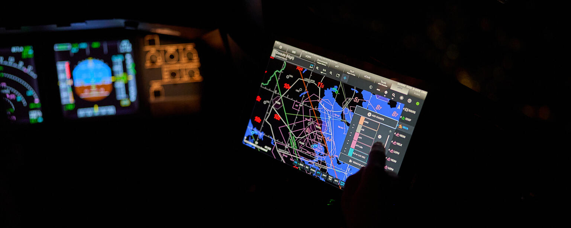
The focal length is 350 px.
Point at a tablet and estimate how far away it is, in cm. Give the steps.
Location: (330, 114)
Edge pixels: (254, 104), (414, 126)
Span in the image = √((414 - 254)² + (126 - 104)²) = 162 px
Physical span ≈ 23.4 cm
Distance = focal length × physical span / span in the image = 350 × 23.4 / 162 = 50.6 cm
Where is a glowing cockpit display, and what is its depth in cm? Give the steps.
Location: (96, 78)
Edge pixels: (55, 59), (137, 96)
Span in the image = √((137 - 55)² + (96 - 59)²) = 90 px
Physical span ≈ 16.5 cm
Distance = focal length × physical span / span in the image = 350 × 16.5 / 90 = 64.2 cm
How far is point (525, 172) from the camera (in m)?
0.518
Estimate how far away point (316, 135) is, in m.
0.522
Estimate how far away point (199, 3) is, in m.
0.636
